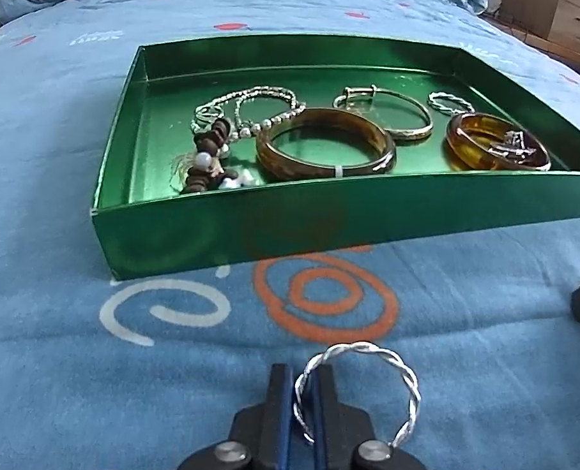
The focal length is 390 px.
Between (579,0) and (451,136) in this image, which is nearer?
(451,136)

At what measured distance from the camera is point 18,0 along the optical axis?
77.8 cm

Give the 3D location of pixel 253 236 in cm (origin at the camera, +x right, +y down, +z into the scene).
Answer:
(-1.4, 0.0, 14.5)

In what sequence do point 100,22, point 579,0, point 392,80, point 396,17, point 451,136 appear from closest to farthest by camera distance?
point 451,136 → point 392,80 → point 100,22 → point 396,17 → point 579,0

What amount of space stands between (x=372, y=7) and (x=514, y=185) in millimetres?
663

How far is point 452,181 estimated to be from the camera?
0.151 m

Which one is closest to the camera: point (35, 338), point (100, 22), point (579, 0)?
point (35, 338)

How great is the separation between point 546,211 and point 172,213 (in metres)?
0.187

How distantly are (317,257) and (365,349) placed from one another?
4.5cm

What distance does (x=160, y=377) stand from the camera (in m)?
0.115

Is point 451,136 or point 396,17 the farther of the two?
point 396,17

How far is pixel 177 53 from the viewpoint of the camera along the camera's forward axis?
0.929 feet

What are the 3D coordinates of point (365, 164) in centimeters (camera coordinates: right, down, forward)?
(3.6, -3.4, 18.4)

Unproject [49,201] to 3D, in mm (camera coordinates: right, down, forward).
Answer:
(-125, -20, 176)

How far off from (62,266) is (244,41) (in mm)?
233

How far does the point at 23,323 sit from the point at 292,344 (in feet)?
0.344

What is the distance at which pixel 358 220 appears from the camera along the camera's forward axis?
0.152m

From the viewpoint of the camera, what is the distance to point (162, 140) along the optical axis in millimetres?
219

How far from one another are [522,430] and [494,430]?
0.038 ft

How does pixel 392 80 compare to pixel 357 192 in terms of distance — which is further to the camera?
pixel 392 80

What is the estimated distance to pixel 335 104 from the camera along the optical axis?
257mm

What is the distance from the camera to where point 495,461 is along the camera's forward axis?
9.8 cm

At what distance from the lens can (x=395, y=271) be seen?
153 millimetres
